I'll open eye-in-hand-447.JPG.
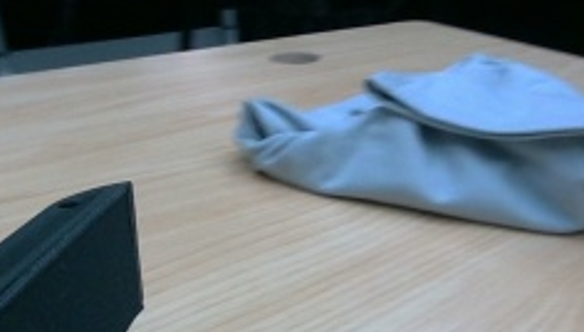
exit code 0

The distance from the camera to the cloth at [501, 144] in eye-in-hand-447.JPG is 25.2 cm.
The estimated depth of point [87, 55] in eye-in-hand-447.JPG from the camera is 158.2 cm.
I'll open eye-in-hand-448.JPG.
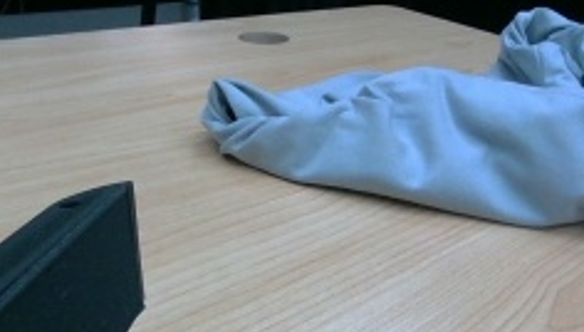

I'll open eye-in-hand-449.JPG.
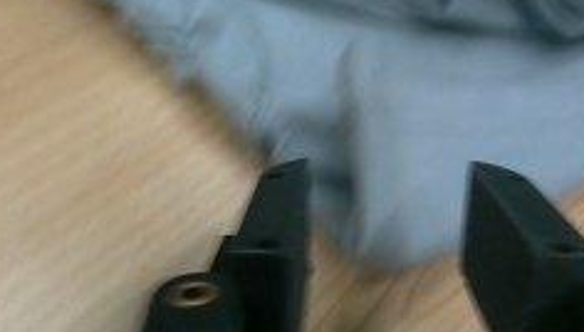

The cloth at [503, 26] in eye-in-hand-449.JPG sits 18.6 cm from the camera.
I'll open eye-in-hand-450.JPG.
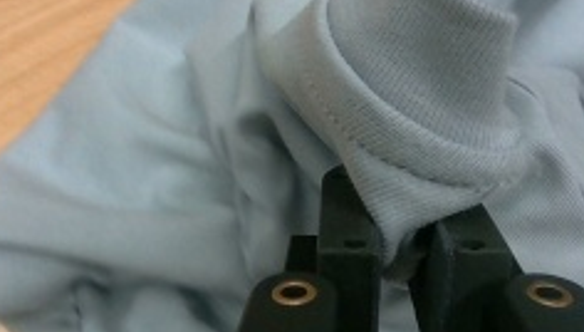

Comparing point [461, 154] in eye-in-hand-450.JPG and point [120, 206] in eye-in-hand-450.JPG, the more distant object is point [120, 206] in eye-in-hand-450.JPG.
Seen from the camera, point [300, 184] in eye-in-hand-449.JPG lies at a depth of 9.3 cm.
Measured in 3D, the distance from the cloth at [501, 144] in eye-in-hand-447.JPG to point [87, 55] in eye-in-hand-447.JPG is 152.5 cm.
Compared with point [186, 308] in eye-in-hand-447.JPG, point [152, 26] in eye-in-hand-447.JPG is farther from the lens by 146.3 cm.
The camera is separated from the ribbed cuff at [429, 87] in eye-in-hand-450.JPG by 8.3 cm.
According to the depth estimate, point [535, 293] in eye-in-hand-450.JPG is 6.9 cm from the camera.
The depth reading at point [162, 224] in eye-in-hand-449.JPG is 13.8 cm.
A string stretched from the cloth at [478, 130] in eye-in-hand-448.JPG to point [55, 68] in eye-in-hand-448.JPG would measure 31.8 cm.
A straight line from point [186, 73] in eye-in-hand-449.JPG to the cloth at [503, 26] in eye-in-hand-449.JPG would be 11.2 cm long.
